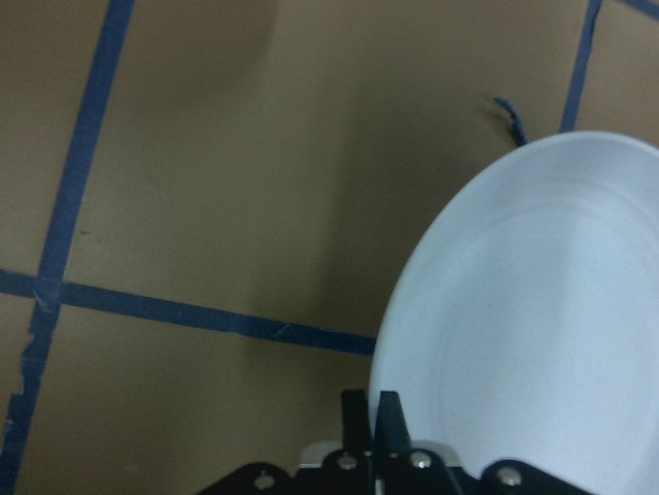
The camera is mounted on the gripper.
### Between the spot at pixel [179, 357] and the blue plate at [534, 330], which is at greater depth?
the spot at pixel [179, 357]

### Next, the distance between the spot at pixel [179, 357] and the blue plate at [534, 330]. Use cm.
15.7 centimetres

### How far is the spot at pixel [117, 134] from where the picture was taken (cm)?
21.1 centimetres

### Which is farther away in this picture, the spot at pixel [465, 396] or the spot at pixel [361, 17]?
the spot at pixel [361, 17]

